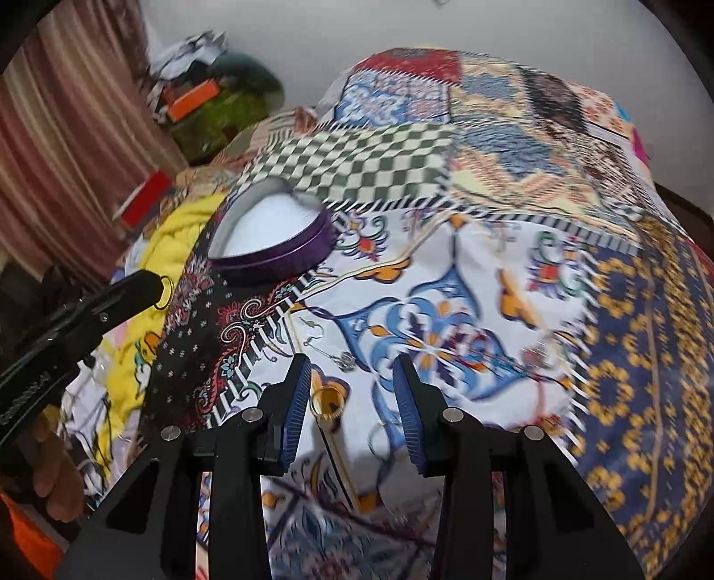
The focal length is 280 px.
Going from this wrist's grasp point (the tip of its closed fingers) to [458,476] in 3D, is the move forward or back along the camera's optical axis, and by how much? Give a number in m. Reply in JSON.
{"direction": "back", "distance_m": 0.077}

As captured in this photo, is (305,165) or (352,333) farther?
(305,165)

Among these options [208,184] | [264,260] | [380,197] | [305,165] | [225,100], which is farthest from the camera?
[225,100]

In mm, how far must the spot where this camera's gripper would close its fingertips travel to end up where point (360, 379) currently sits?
23

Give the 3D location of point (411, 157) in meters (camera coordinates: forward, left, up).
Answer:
(0.202, -0.052, 0.113)

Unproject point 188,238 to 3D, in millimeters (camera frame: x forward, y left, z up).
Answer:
(382, 254, 90)

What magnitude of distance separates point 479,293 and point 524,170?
131 mm

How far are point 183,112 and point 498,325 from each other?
5.115 ft

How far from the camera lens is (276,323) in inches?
6.95

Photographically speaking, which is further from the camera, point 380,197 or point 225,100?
point 225,100

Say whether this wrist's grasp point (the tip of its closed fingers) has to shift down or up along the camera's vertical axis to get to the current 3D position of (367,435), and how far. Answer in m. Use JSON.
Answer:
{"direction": "down", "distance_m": 0.037}

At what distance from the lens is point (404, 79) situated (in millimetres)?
433

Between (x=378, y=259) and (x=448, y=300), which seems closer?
(x=448, y=300)

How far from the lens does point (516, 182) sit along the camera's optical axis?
0.592ft

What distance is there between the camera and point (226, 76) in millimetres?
999

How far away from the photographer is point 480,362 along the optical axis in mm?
140

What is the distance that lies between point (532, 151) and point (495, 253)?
15.2 centimetres

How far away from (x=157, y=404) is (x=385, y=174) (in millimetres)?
265

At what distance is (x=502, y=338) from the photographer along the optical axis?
0.143 metres

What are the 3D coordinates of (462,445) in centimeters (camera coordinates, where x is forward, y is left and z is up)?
(6.2, -3.1, -4.0)

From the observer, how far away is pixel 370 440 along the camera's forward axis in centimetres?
12.8

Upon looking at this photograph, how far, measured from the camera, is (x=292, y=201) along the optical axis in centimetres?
22.7

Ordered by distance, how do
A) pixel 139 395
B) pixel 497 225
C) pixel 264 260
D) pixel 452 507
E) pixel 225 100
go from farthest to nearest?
1. pixel 225 100
2. pixel 139 395
3. pixel 264 260
4. pixel 497 225
5. pixel 452 507

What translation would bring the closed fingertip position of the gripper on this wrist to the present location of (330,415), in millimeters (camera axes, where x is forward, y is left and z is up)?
(11, 11, -29)

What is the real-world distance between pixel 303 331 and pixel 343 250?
72 millimetres

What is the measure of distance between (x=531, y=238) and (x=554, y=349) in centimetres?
7.2

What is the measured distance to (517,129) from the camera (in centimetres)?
21.8
